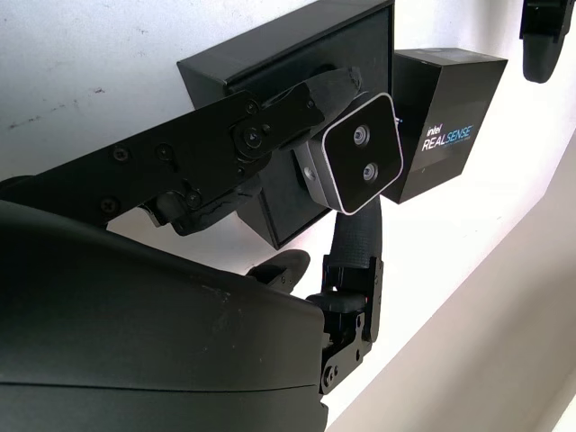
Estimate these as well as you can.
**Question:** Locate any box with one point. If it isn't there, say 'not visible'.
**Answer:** (292, 192)

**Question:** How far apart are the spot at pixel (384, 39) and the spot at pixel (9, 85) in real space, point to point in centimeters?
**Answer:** 14.4 centimeters.

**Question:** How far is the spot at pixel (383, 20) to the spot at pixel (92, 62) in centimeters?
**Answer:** 11.8 centimeters.

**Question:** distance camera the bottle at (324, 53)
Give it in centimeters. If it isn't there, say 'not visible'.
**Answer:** not visible

